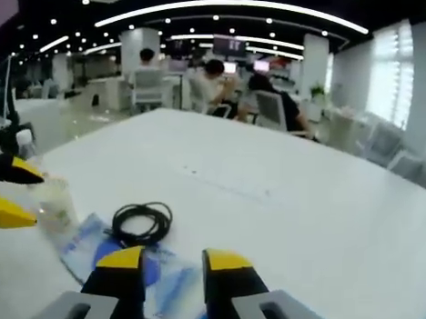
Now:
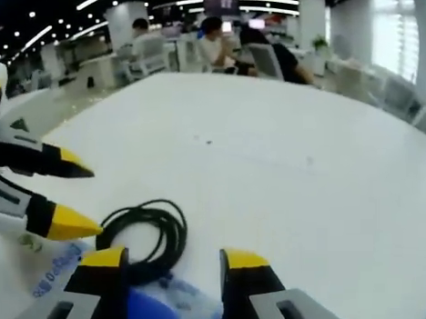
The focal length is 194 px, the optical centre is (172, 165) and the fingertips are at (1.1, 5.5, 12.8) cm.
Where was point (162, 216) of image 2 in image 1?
[157, 213]
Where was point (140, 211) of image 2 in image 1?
[143, 208]
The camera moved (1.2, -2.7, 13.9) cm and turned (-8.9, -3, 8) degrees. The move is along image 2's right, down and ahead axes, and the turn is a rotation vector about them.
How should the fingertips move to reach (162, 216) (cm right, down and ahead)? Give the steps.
Same point in image 1: (157, 213)
Lens distortion: small
Corrected for the turn = (157, 213) rotated by (8.9, 3, -8) degrees = (172, 183)
Disparity in y = 183 - 216 = -33 px
Pixels from centre = 183 - 165 = 18 px
Depth = (focal length × move down - pixels from centre × move ahead) / disparity = (194 × (-2.7) - 18 × 13.9) / (-33) = (-523.8 - 250.2) / (-33) = -774 / (-33) = 23.5 cm
Right of the camera ≈ -1.2 cm
Down from the camera ≈ 6.4 cm
From the fingertips = (right, down, depth) - fingertips = (-1.2, 6.4, 23.5) - (1.1, 5.5, 12.8) = (-2.3, 0.9, 10.7) cm
Between the fingers? no
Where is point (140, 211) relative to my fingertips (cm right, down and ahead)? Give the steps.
Same point in image 1: (143, 208)
Lens distortion: small
Corrected for the turn = (143, 208) rotated by (8.9, 3, -8) degrees = (158, 180)
Disparity in y = 180 - 211 = -31 px
Pixels from centre = 180 - 165 = 15 px
Depth = (focal length × move down - pixels from centre × move ahead) / disparity = (194 × (-2.7) - 15 × 13.9) / (-31) = (-523.8 - 208.5) / (-31) = -732.3 / (-31) = 23.6 cm
Right of the camera ≈ -4.0 cm
Down from the camera ≈ 5.8 cm
From the fingertips = (right, down, depth) - fingertips = (-4.0, 5.8, 23.6) - (1.1, 5.5, 12.8) = (-5.1, 0.3, 10.8) cm
Between the fingers? no
